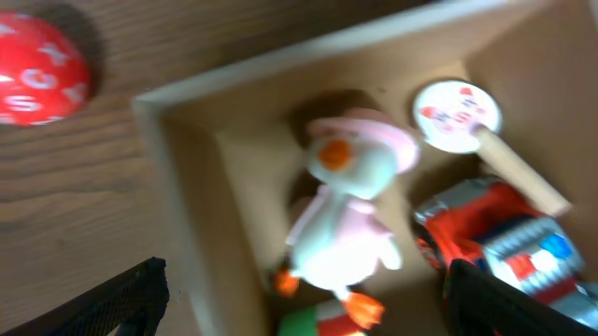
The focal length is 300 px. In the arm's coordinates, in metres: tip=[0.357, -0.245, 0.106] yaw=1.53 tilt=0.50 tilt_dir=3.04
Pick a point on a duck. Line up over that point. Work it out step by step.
Duck: pixel (362, 150)
Going straight down, the gripper lands at: (294, 236)
Offset right in the picture ≈ 0.035 m
Offset up in the picture ≈ 0.046 m
Picture right, in the arm's axes = (cos(yaw), sin(yaw)) = (cos(1.53), sin(1.53)) = (0.041, 0.999)
Picture up, in the arm's axes = (-sin(yaw), cos(yaw)) = (-0.999, 0.041)
Move = offset right * picture right + offset up * picture up = 0.035 * (0.041, 0.999) + 0.046 * (-0.999, 0.041) = (-0.045, 0.037) m
New position = tip + move = (0.357, -0.245) + (-0.045, 0.037) = (0.312, -0.208) m
Length of the move = sqrt((-0.045)^2 + 0.037^2) = 0.058 m
Lined up before moving (within 0.02 m)? 0.058 >= 0.02, so no
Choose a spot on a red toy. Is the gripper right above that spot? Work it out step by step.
Red toy: pixel (44, 71)
Going straight down, the gripper lands at: (294, 236)
Offset right in the picture ≈ -0.135 m
Offset up in the picture ≈ 0.087 m
Picture right, in the arm's axes = (cos(yaw), sin(yaw)) = (cos(1.53), sin(1.53)) = (0.041, 0.999)
Picture up, in the arm's axes = (-sin(yaw), cos(yaw)) = (-0.999, 0.041)
Move = offset right * picture right + offset up * picture up = -0.135 * (0.041, 0.999) + 0.087 * (-0.999, 0.041) = (-0.092, -0.131) m
New position = tip + move = (0.357, -0.245) + (-0.092, -0.131) = (0.265, -0.376) m
Length of the move = sqrt((-0.092)^2 + (-0.131)^2) = 0.160 m
Lined up (within 0.02 m)? 0.160 >= 0.02, so no
